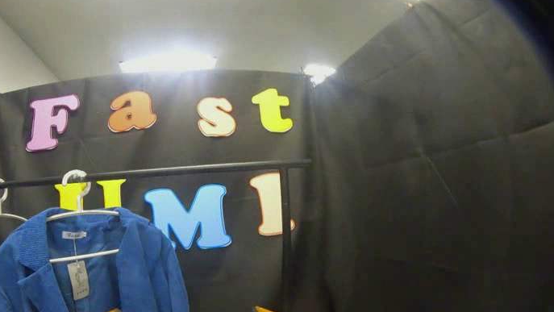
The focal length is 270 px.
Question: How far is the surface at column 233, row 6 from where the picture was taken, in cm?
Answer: about 208.3 centimeters

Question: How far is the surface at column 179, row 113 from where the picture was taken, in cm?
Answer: about 113.4 centimeters

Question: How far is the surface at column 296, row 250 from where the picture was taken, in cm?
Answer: about 109.4 centimeters

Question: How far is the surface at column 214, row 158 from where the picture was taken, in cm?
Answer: about 111.7 centimeters

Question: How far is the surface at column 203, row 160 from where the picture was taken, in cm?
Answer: about 109.4 centimeters

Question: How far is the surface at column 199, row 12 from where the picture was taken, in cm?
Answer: about 207.5 centimeters

